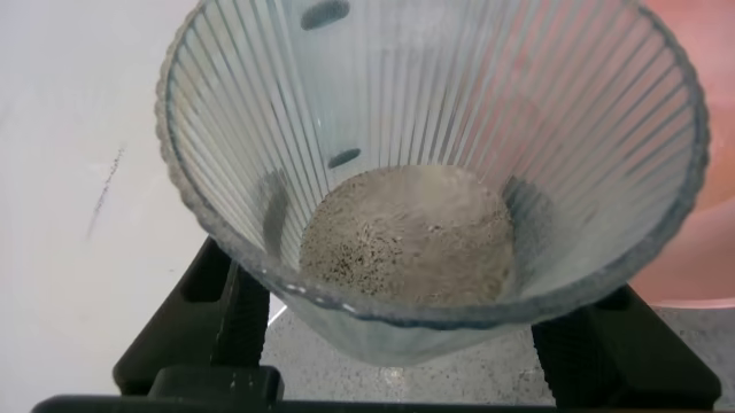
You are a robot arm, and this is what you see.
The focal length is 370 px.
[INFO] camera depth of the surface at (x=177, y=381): 6 centimetres.
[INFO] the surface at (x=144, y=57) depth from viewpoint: 20 centimetres.
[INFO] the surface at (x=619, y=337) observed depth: 7 centimetres.
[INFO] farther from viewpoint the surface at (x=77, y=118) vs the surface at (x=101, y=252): The surface at (x=101, y=252).
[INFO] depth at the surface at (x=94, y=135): 23 centimetres.
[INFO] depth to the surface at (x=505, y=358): 25 centimetres.
